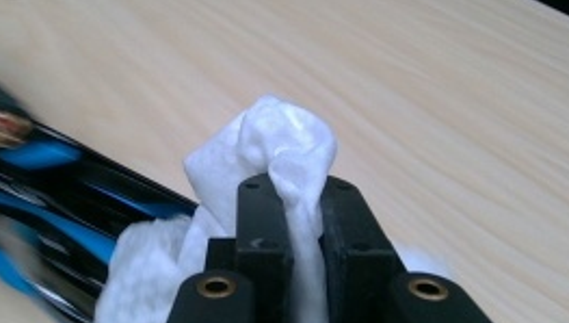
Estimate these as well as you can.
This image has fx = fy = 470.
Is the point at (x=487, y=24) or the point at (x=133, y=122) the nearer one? the point at (x=133, y=122)
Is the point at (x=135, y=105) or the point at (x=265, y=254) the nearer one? the point at (x=265, y=254)
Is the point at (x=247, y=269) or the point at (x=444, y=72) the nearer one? the point at (x=247, y=269)
